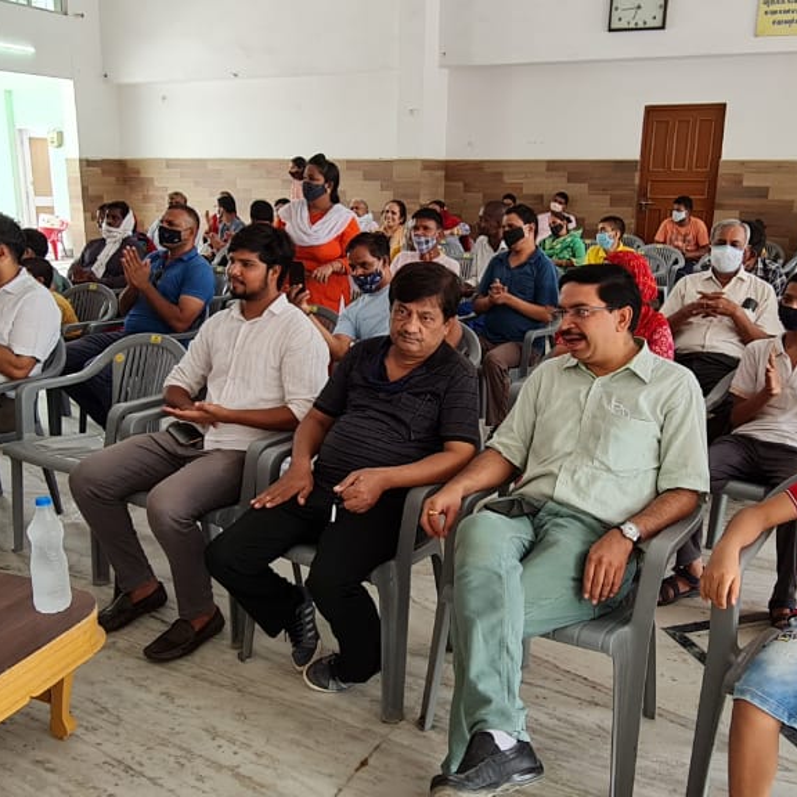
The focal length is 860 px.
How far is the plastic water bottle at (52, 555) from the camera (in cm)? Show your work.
Opposite edges: (41, 495), (54, 614)
True size ≈ 27.6 cm
Apparent size = √((54 - 41)² + (614 - 495)²) = 120 px
Distance from the camera = focal length × true size / apparent size = 860 × 27.6 / 120 = 197.8 cm
